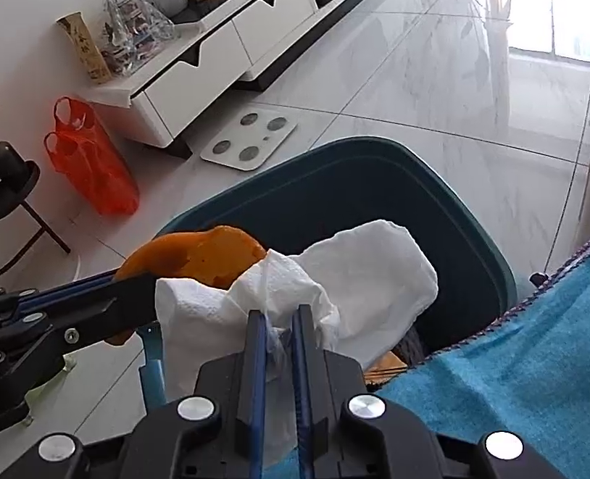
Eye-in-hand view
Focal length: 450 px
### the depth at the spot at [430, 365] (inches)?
5.6 inches

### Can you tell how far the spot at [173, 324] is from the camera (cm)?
11.8 centimeters

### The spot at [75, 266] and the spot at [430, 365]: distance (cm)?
152.2 centimeters

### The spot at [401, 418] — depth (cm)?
7.0 centimeters

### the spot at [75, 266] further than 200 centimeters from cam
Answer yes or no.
no

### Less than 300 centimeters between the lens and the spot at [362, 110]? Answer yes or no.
yes

